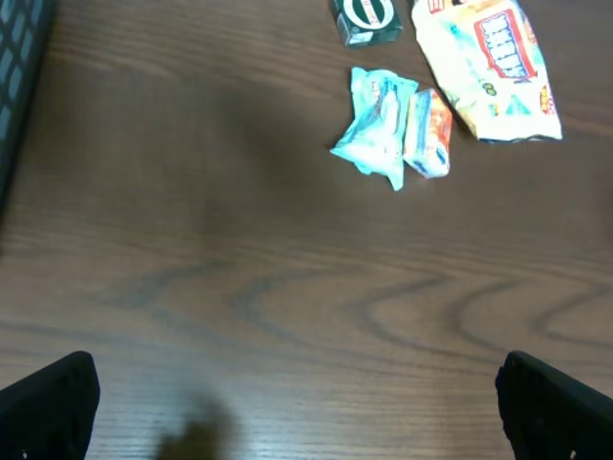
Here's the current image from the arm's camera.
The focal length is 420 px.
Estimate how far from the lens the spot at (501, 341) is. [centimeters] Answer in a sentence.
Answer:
From the viewpoint of this photo, the spot at (501, 341) is 41.2cm away.
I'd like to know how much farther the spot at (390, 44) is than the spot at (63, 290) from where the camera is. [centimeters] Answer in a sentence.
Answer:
The spot at (390, 44) sits deeper in the scene than the spot at (63, 290), by 12.9cm.
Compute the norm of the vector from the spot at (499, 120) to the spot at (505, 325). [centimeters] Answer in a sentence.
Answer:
The spot at (499, 120) and the spot at (505, 325) sit about 20.6cm from each other.
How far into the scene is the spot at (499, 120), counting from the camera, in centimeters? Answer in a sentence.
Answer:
Seen from the camera, the spot at (499, 120) lies at a depth of 42.4cm.
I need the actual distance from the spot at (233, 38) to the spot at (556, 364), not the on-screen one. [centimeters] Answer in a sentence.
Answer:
The real-world distance between the spot at (233, 38) and the spot at (556, 364) is approximately 46.6cm.
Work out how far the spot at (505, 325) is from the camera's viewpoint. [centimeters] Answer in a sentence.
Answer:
The spot at (505, 325) appears at a camera distance of 41.7cm.
